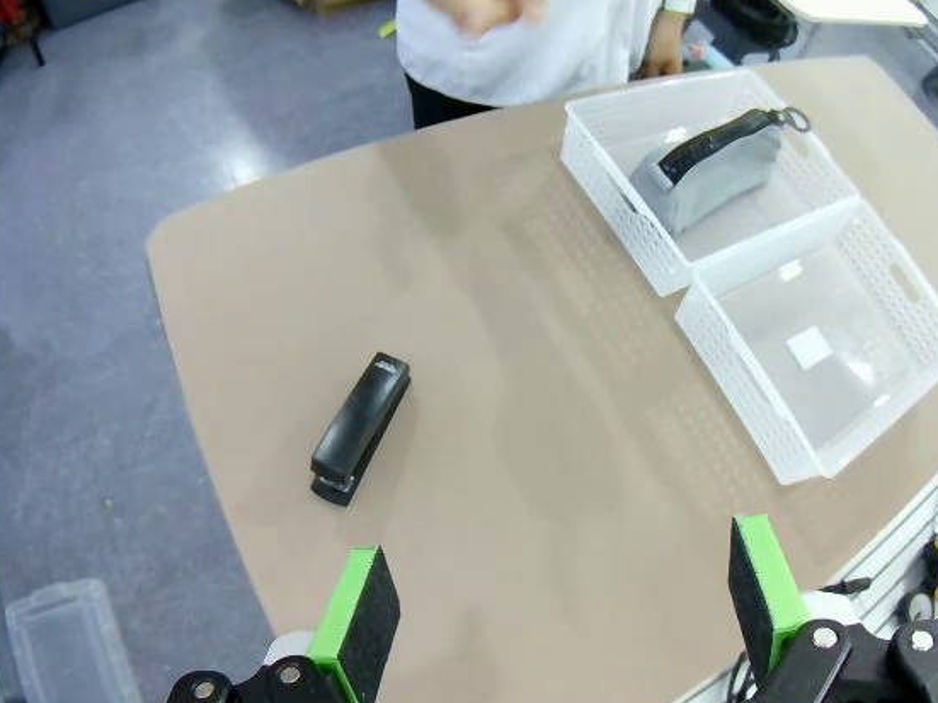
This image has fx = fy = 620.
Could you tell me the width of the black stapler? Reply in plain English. Around 0.036 m, I'd say.
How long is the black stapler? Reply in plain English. Roughly 0.119 m at its longest.
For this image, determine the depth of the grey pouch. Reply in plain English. 0.599 m, roughly.
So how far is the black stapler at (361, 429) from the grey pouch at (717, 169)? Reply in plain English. It's about 0.447 m.
